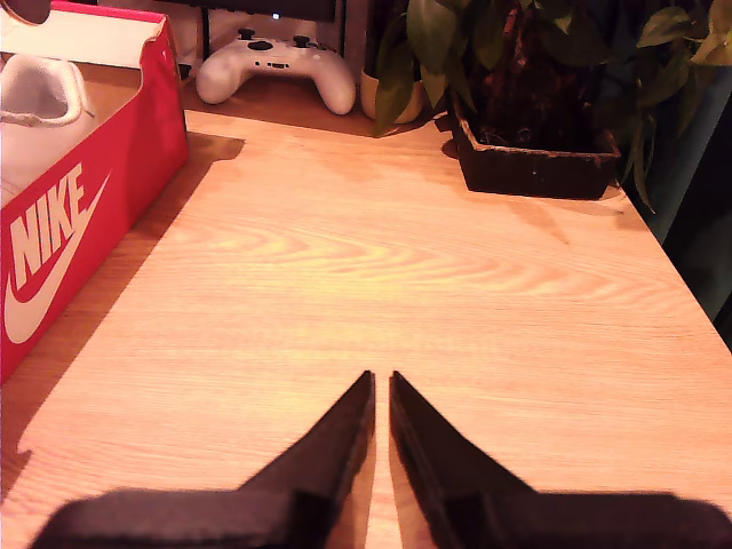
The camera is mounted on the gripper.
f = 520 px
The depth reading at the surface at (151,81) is 35 centimetres.
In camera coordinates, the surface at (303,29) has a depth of 55 centimetres.
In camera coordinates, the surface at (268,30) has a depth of 56 centimetres.
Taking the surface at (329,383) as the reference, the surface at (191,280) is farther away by 5 centimetres.
